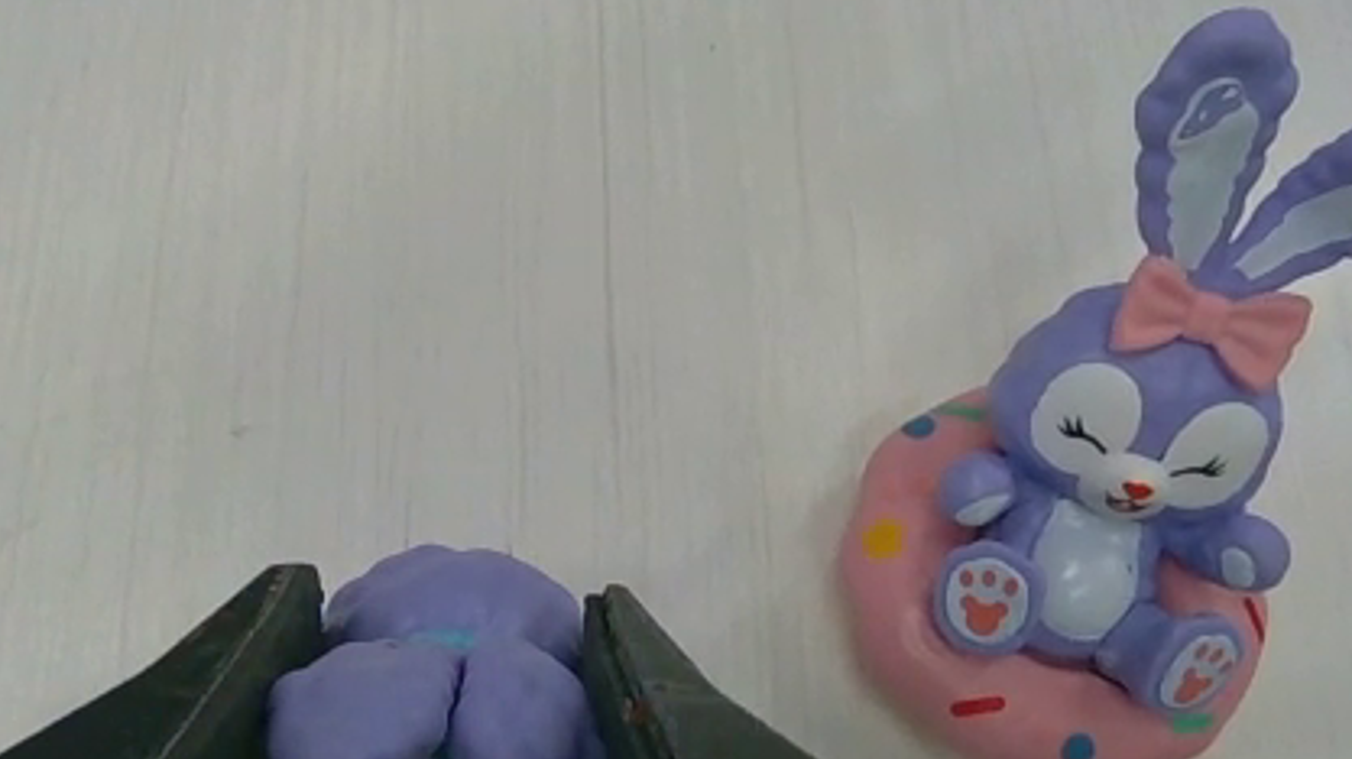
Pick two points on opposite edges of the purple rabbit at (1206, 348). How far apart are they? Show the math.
True size ≈ 7.3 cm
Endpoints: (1038, 652), (1314, 153)
Size in pixels = √((1314 − 1038)² + (652 − 153)²) = 570 px
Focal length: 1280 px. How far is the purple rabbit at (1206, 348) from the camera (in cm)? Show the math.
Distance = focal length × true size ÷ size in pixels = 1280 × 7.3 ÷ 570 = 16.4 cm
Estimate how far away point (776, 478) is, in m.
0.209
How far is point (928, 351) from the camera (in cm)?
21.6
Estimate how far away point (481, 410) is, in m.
0.215
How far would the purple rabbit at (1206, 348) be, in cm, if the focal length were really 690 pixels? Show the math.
Distance = focal length × true size ÷ size in pixels = 690 × 7.3 ÷ 570 = 8.8 cm
